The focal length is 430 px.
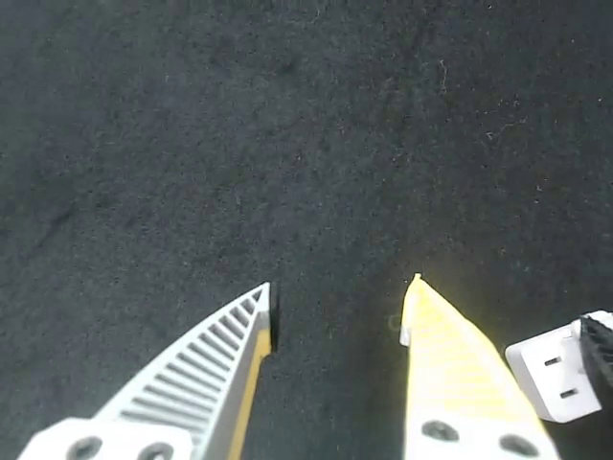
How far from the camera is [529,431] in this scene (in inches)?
2.84

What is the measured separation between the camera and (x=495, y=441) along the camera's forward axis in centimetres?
7.0

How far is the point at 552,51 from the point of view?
21.6 cm

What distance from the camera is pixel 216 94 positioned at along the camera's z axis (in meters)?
0.212

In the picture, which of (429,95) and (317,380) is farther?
(429,95)

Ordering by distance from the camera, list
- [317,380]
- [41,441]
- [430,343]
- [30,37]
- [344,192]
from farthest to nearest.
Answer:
[30,37] > [344,192] > [317,380] > [430,343] > [41,441]

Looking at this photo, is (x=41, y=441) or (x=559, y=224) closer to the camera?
(x=41, y=441)

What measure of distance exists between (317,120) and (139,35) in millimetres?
101

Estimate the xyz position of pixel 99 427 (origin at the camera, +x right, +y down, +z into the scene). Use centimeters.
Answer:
(-3.2, 3.3, 7.2)

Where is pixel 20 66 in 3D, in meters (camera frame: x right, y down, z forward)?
(-0.137, -0.079, 0.217)

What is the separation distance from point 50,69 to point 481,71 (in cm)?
21.2

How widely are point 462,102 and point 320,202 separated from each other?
85mm

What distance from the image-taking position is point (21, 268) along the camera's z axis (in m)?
0.191

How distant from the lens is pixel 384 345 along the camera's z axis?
18.2 cm

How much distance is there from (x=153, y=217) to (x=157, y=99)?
0.059m

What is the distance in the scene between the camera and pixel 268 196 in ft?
0.652

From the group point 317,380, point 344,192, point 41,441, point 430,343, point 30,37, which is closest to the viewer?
point 41,441

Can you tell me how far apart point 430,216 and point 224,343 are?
0.414 ft

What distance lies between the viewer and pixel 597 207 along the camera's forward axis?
0.196m

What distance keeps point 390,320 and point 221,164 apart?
10.3 cm

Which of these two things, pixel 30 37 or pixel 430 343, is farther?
pixel 30 37

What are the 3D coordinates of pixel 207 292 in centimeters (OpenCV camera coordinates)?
(-3.8, 3.0, 18.8)

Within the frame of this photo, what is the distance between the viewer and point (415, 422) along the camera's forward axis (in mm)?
75
